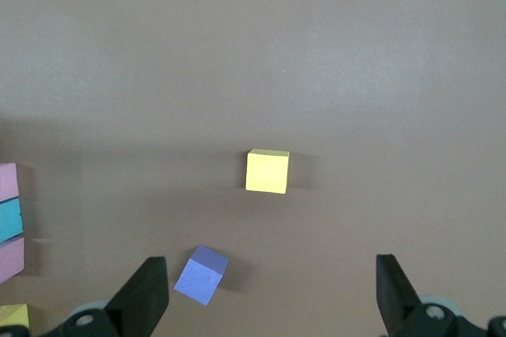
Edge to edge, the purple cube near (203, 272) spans 0.061 meters.
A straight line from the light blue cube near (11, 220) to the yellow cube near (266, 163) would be 0.456 meters long.
